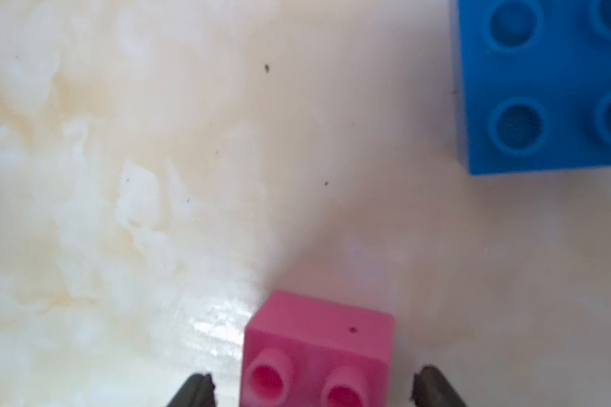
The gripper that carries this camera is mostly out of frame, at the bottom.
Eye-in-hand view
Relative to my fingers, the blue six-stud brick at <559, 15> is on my right.
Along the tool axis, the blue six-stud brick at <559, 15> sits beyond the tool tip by 1.3 centimeters.
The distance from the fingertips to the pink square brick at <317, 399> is 0.7 centimeters.
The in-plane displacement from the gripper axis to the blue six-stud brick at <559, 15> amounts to 4.2 centimeters right and 7.7 centimeters up.
